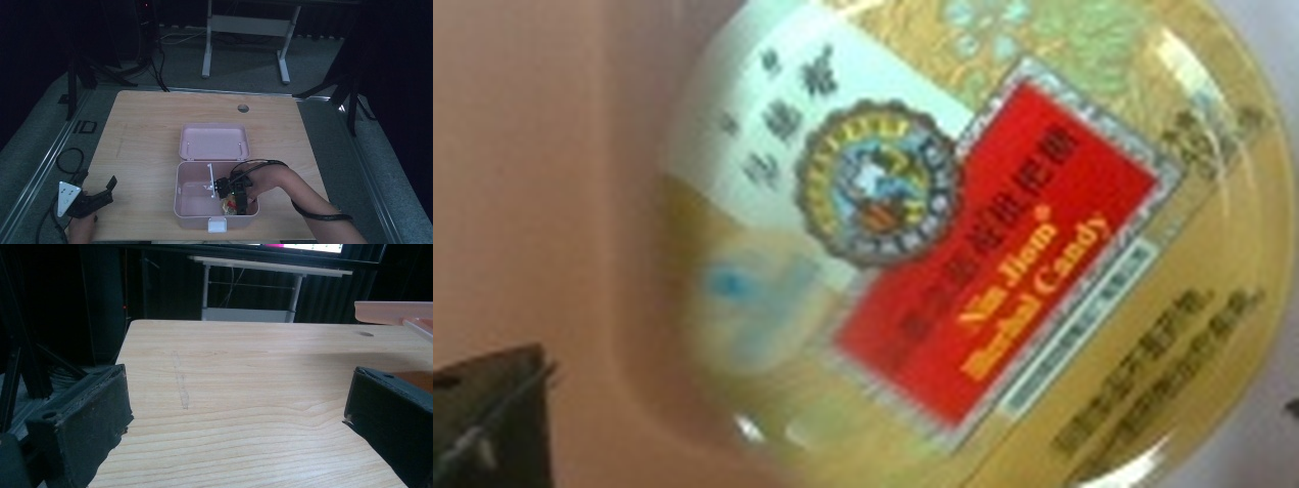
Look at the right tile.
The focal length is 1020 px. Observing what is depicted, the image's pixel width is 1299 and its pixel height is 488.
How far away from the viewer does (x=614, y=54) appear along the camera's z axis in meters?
0.14

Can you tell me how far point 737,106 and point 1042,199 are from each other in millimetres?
39

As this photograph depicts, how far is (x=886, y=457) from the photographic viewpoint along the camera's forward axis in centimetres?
13.6

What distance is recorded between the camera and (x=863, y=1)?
123 mm

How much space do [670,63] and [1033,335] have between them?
0.201 ft

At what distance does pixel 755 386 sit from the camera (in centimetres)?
13.7

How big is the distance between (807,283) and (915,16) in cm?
3.5

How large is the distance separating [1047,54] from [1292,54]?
0.101 feet

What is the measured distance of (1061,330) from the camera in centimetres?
12.9

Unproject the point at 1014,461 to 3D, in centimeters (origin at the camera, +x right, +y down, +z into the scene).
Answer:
(2.0, 2.9, 13.4)

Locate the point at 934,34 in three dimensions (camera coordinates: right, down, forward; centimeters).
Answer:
(0.8, -2.4, 12.2)

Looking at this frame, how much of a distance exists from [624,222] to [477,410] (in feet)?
0.24

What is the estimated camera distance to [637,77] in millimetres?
144

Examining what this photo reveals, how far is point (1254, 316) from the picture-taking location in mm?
126

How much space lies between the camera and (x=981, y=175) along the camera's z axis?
0.410 feet

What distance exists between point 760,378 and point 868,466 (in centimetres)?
1.9

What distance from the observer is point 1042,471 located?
0.439 ft

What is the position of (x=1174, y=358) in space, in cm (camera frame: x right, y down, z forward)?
(3.8, 1.5, 12.8)
